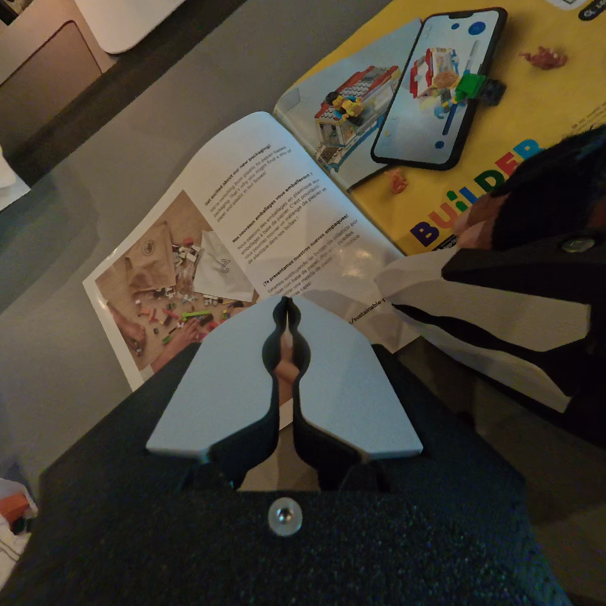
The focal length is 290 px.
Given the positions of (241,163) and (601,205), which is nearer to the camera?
(601,205)

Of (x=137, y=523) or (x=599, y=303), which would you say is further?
(x=599, y=303)

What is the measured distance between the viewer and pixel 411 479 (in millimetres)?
58

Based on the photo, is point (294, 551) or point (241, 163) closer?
point (294, 551)

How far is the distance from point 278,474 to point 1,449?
22.4 cm

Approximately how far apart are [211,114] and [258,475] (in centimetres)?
25.3

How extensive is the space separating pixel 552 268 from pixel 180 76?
284mm

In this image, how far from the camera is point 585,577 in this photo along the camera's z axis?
0.412ft

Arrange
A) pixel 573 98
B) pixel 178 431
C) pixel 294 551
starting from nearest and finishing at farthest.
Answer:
1. pixel 294 551
2. pixel 178 431
3. pixel 573 98

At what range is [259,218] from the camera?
188 millimetres

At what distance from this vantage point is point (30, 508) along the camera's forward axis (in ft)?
0.627

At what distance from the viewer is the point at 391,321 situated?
0.537 ft

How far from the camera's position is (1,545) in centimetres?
17.4

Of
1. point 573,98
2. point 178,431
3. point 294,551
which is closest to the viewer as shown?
point 294,551

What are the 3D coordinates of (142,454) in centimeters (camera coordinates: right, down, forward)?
(-3.5, 3.3, 5.9)

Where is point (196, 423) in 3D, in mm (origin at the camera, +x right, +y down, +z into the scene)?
(-25, 29, 66)

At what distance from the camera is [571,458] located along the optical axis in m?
0.135

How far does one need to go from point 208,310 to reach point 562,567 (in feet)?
0.724

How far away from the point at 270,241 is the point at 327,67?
123 mm

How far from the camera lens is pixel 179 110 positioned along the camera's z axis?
0.230 m

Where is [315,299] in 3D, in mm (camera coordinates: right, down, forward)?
(7, -2, 176)

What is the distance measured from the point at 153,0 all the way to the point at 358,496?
38.0 centimetres

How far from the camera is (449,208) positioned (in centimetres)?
16.5
